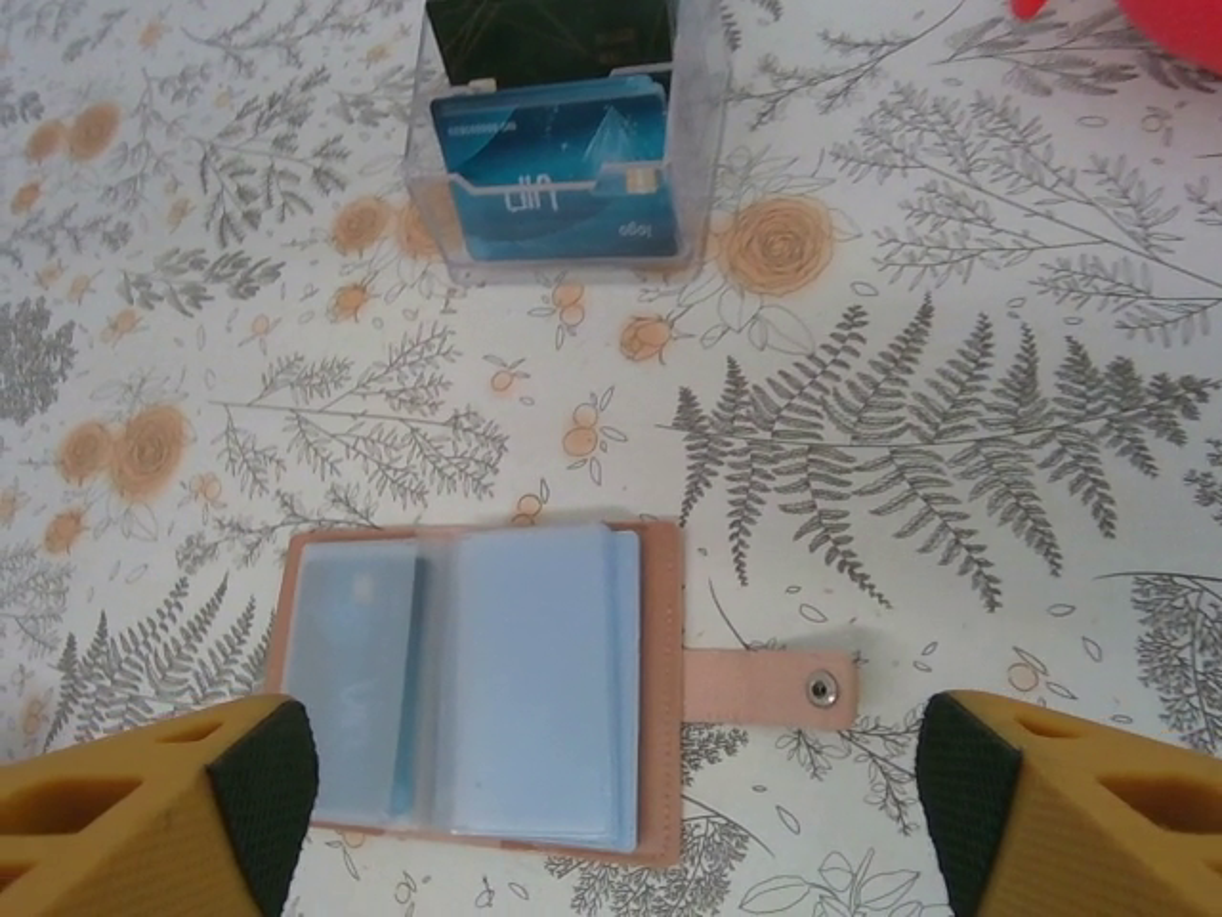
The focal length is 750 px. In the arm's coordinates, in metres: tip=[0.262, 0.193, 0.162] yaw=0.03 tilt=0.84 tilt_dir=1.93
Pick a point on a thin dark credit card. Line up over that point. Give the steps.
Thin dark credit card: at (516, 42)
Spot straight below the gripper: (783, 716)
Offset right in the picture ≈ -0.066 m
Offset up in the picture ≈ 0.225 m
Picture right, in the arm's axes = (cos(yaw), sin(yaw)) = (cos(0.03), sin(0.03)) = (1.000, 0.030)
Picture up, in the arm's axes = (-sin(yaw), cos(yaw)) = (-0.030, 1.000)
Move = offset right × picture right + offset up × picture up = -0.066 × (1.000, 0.030) + 0.225 × (-0.030, 1.000) = (-0.073, 0.223) m
Goal = tip + move = (0.262, 0.193) + (-0.073, 0.223) = (0.189, 0.416) m
Distance to move = √((-0.073)² + 0.223²) = 0.235 m
Already lined up (within 0.02 m)? 0.235 ≥ 0.02, so no
